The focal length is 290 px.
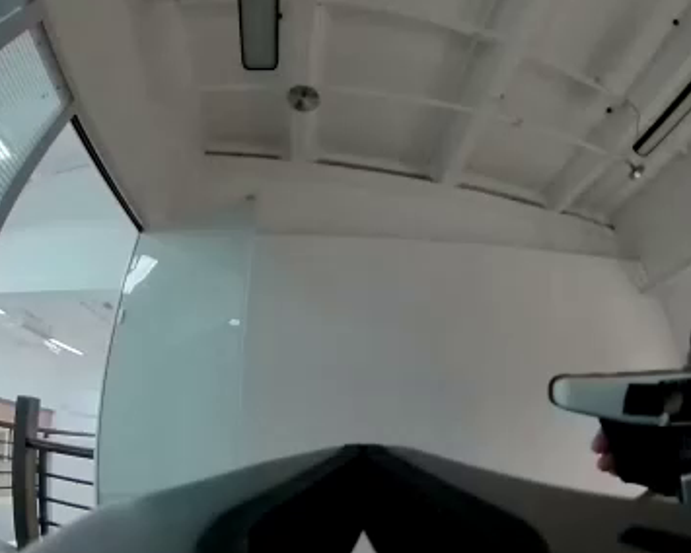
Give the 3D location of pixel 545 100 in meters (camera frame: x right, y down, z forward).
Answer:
(1.817, -1.682, 2.172)

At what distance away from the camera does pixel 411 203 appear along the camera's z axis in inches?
108.86

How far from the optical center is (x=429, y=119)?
2.540 m

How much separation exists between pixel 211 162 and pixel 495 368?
10.069 feet

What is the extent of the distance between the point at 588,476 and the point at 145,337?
3.058 meters

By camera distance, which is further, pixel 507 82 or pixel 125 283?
pixel 507 82

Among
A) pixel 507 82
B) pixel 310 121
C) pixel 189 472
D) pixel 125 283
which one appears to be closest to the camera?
pixel 189 472

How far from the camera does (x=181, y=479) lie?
1.061m

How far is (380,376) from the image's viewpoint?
1.735 metres

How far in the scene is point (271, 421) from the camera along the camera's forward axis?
60.00 inches

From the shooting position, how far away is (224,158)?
8.956 ft

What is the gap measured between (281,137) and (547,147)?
2.776 m

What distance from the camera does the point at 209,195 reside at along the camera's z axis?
2462 millimetres

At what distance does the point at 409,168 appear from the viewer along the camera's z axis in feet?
9.768

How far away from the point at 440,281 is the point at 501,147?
1726 millimetres

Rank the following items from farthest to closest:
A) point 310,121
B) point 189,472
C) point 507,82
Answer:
1. point 310,121
2. point 507,82
3. point 189,472

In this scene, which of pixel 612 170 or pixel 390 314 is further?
pixel 612 170

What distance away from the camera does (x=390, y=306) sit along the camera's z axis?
1.996 m

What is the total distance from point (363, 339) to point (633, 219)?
4.149 m

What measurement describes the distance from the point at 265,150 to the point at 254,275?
1.502 meters

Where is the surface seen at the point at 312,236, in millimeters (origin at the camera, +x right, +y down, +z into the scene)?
(-253, -306, 2230)

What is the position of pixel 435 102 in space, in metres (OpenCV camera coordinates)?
(0.598, -1.215, 1.826)

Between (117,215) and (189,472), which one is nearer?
(189,472)
